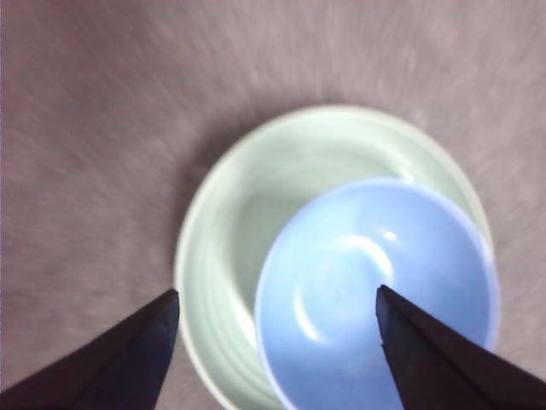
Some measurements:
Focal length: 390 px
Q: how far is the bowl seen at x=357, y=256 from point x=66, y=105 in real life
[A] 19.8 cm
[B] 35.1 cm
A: [A]
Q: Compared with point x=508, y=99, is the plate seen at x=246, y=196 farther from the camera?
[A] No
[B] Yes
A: [A]
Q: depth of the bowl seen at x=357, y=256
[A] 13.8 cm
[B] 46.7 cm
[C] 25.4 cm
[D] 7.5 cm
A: [C]
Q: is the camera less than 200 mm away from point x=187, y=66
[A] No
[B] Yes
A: [A]
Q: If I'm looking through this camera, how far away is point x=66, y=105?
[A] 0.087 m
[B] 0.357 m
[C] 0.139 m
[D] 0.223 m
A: [D]
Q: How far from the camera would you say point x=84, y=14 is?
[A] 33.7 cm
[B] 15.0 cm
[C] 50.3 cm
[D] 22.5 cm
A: [D]
